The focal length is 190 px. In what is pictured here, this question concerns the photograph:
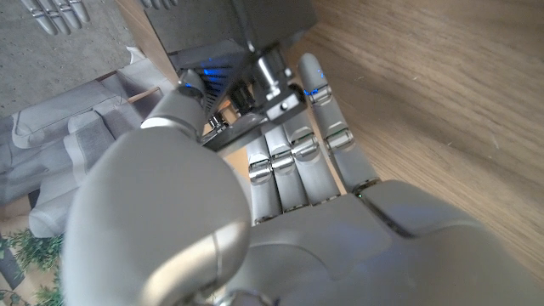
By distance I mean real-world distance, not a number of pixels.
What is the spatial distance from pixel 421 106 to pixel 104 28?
1.138m

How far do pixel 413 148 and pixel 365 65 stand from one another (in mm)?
77

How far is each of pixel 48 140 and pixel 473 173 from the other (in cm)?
99.6

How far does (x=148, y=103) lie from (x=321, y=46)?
0.774 meters

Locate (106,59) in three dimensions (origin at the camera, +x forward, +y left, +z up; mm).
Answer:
(847, 724, 410)

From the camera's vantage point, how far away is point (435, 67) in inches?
4.83

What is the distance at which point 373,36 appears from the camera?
13.9cm

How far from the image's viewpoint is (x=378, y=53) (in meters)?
0.143

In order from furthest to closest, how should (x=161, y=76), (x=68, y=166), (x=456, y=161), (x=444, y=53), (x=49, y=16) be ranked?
1. (x=161, y=76)
2. (x=68, y=166)
3. (x=49, y=16)
4. (x=456, y=161)
5. (x=444, y=53)

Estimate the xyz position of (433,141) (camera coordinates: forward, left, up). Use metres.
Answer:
(0.148, -0.129, 0.012)

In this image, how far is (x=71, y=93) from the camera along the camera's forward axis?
735mm

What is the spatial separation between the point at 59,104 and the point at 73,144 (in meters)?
0.217

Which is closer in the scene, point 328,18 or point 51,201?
point 328,18

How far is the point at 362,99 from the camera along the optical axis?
17.3 cm

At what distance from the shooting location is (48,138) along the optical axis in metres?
0.623

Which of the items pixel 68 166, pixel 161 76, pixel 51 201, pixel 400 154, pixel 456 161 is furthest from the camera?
pixel 161 76

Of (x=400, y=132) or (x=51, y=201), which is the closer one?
(x=400, y=132)

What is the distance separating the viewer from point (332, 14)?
0.151m

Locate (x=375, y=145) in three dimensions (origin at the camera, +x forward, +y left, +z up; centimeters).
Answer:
(19.1, -10.8, 1.2)

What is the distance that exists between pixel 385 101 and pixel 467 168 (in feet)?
0.242

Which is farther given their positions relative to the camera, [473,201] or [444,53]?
[473,201]

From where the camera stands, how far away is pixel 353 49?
155 millimetres

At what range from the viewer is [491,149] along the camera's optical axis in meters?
0.125
